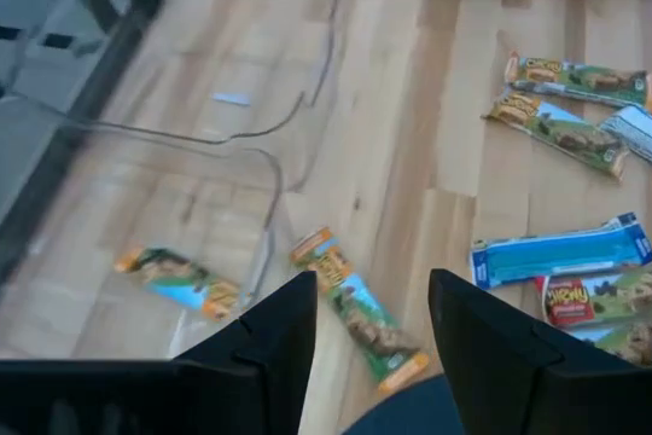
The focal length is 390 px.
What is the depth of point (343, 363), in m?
0.306
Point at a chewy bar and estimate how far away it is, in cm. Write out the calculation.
Pixel: (611, 247)
Endpoints: (471, 269), (646, 237)
Apparent span = sqrt((646 - 471)^2 + (269 - 237)^2) = 178 px
True span: about 13.7 cm
Distance from the camera = focal length * true span / apparent span = 390 * 13.7 / 178 = 30.0 cm
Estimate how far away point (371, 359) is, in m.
0.296
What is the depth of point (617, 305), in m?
0.289
